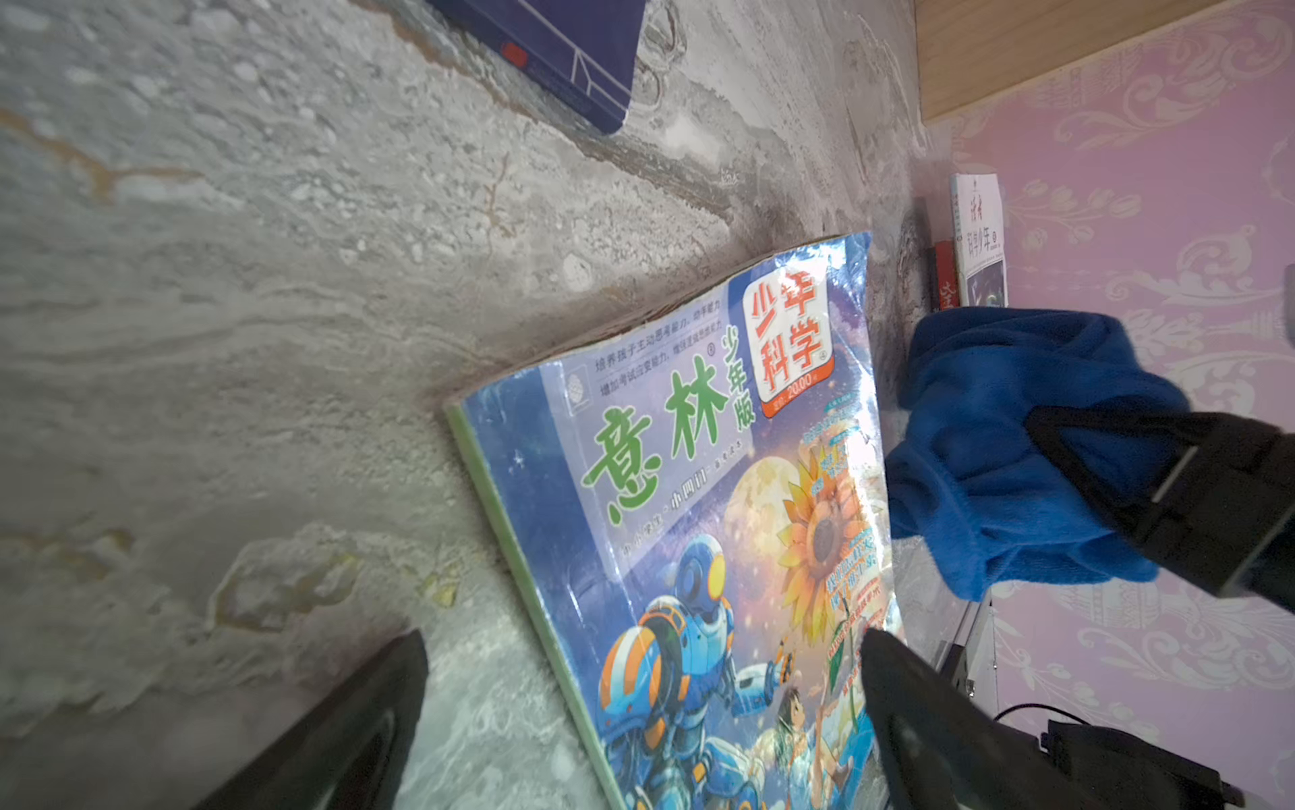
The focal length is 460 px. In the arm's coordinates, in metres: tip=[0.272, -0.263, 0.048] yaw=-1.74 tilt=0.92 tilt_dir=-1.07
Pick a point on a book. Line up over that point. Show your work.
Book: pixel (672, 457)
Going straight down, the gripper lands at: (561, 615)
Offset right in the image ≈ 0.043 m
Offset up in the image ≈ 0.036 m
Image right, in the arm's axes = (cos(yaw), sin(yaw)) = (cos(-1.74), sin(-1.74)) = (-0.168, -0.986)
Image up, in the arm's axes = (-sin(yaw), cos(yaw)) = (0.986, -0.168)
Move = offset right * image right + offset up * image up = 0.043 * (-0.168, -0.986) + 0.036 * (0.986, -0.168) = (0.028, -0.048) m
New position = tip + move = (0.272, -0.263) + (0.028, -0.048) = (0.300, -0.311) m
Length of the move = sqrt(0.028^2 + (-0.048)^2) = 0.056 m
Already lined up (within 0.02 m)? 0.056 >= 0.02, so no
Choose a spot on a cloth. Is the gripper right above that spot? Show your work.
Cloth: pixel (1005, 521)
Going straight down, the gripper lands at: (561, 615)
Offset right in the image ≈ 0.252 m
Offset up in the image ≈ -0.006 m (measured parallel to the ground, though from here the point appears above the landing spot)
Image right, in the arm's axes = (cos(yaw), sin(yaw)) = (cos(-1.74), sin(-1.74)) = (-0.168, -0.986)
Image up, in the arm's axes = (-sin(yaw), cos(yaw)) = (0.986, -0.168)
Move = offset right * image right + offset up * image up = 0.252 * (-0.168, -0.986) + (-0.006) * (0.986, -0.168) = (-0.048, -0.247) m
New position = tip + move = (0.272, -0.263) + (-0.048, -0.247) = (0.224, -0.510) m
Length of the move = sqrt((-0.048)^2 + (-0.247)^2) = 0.252 m
Lined up (within 0.02 m)? 0.252 >= 0.02, so no
